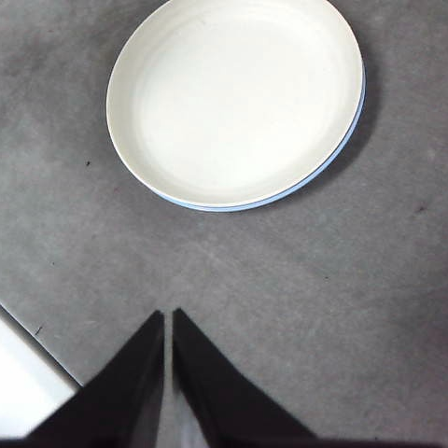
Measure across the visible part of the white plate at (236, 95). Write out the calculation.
Real size ≈ 20.1 cm
Opposite edges: (106, 105), (360, 105)
Apparent size = 360 − 106 = 254 px
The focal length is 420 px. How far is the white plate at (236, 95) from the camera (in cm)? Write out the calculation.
Distance from the camera = focal length × real size / apparent size = 420 × 20.1 / 254 = 33.2 cm
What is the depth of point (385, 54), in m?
0.335
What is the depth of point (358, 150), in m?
0.319
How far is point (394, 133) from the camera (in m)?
0.314
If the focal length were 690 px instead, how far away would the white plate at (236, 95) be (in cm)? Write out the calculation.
Distance from the camera = focal length × real size / apparent size = 690 × 20.1 / 254 = 54.6 cm
